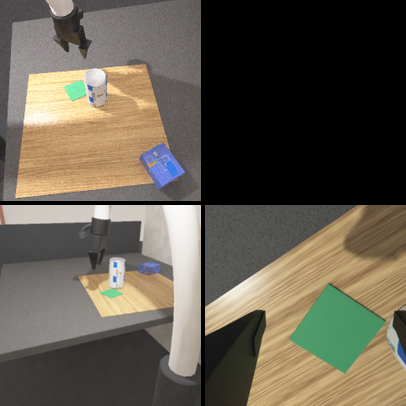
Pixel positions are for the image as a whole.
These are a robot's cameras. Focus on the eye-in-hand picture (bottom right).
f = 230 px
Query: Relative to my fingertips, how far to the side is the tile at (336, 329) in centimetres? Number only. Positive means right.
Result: +1.8
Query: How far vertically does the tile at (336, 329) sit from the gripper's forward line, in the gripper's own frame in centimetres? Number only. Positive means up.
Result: -6.8
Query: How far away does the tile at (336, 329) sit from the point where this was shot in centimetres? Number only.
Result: 22.2
